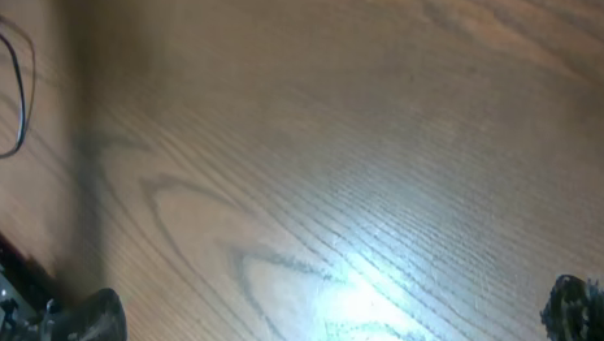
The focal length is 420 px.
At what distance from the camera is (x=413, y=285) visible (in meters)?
0.275

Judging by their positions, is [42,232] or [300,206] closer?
[300,206]

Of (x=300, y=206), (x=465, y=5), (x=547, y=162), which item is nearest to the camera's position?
(x=547, y=162)

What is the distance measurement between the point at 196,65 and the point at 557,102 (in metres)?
0.275

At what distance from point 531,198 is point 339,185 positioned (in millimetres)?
124

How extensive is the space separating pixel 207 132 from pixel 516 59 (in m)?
0.239

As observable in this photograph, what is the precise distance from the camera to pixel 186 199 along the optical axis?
1.215 ft

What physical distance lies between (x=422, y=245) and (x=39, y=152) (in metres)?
0.423

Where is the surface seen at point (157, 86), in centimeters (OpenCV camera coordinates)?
(-12.9, -7.5, 38.7)

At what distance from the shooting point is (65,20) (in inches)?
17.75

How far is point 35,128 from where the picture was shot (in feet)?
1.566

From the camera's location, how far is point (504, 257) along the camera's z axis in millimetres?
248

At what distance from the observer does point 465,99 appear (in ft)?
0.848

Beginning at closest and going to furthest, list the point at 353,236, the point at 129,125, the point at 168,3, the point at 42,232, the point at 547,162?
the point at 547,162 < the point at 353,236 < the point at 168,3 < the point at 129,125 < the point at 42,232

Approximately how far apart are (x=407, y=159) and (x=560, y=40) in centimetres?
11.2

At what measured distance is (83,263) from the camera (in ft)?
1.438

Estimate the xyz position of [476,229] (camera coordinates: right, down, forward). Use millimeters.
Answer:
(108, 37, 256)

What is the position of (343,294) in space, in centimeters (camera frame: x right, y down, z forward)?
(3.0, 8.9, 29.9)

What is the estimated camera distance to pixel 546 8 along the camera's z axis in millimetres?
237

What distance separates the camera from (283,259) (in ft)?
1.060

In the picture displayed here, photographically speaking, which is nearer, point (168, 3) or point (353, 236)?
point (353, 236)

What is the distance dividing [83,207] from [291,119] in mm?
256

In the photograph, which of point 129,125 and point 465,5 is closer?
point 465,5
